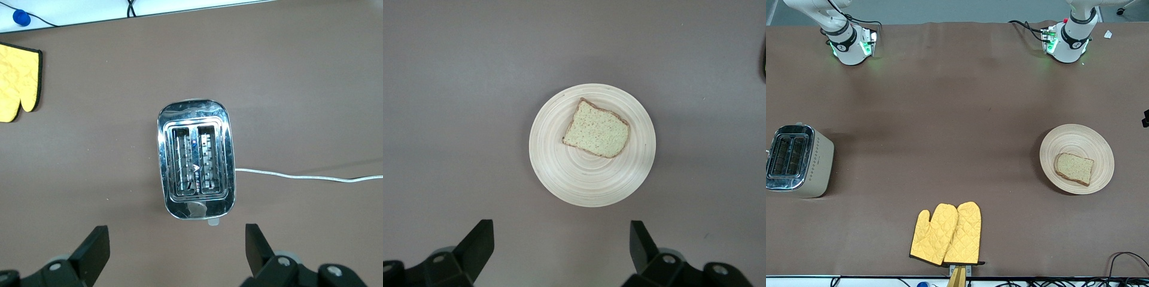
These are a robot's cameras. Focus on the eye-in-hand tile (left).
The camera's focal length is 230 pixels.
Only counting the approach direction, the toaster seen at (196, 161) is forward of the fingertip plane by 31.1 cm.
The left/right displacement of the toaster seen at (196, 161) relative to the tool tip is 2.1 cm right.
